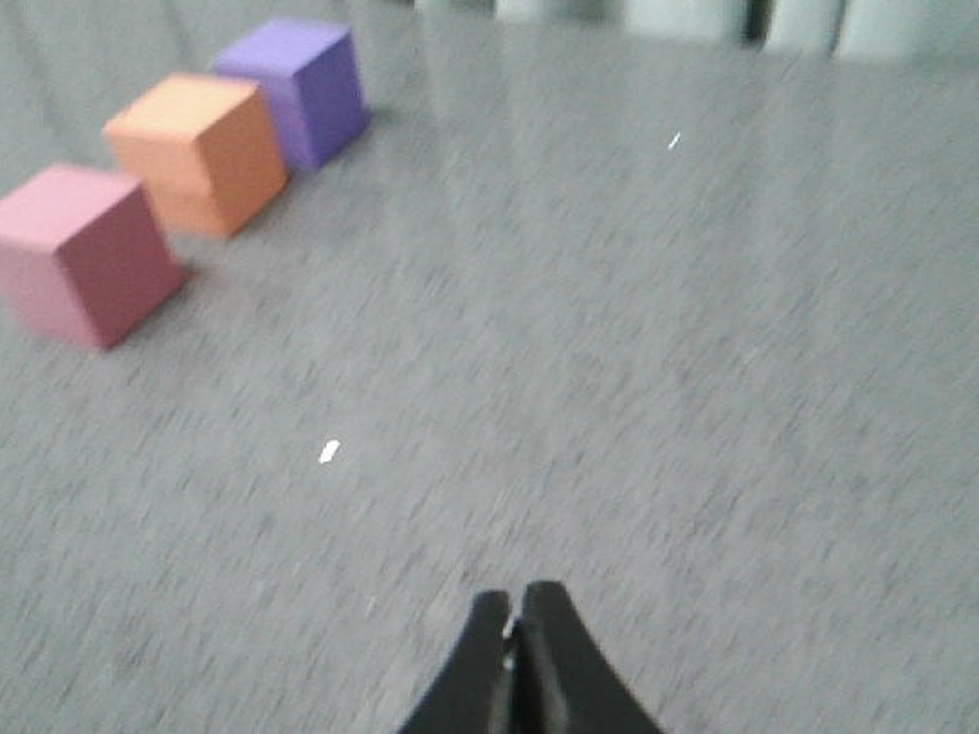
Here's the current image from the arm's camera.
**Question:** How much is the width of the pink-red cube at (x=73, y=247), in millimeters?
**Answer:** 83 mm

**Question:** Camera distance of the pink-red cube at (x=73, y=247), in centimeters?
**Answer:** 40.4 cm

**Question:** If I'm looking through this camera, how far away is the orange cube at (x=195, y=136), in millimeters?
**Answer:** 460 mm

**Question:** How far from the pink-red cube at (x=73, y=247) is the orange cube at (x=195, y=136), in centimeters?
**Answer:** 9.4 cm

